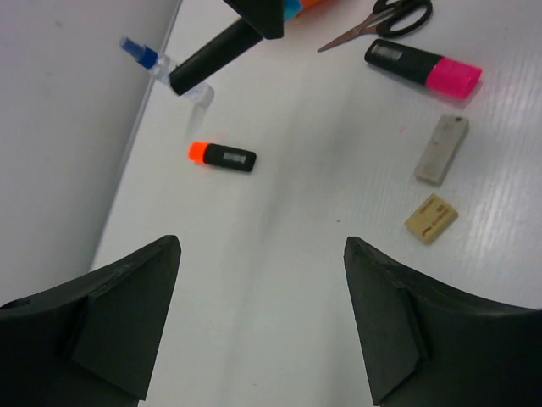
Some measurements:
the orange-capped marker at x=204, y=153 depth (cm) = 41
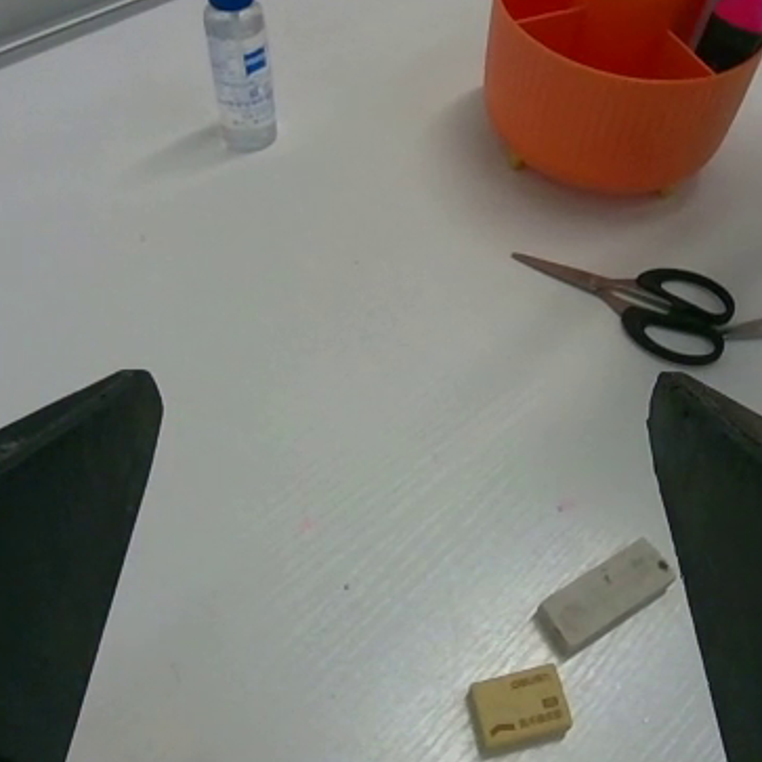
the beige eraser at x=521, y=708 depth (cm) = 29
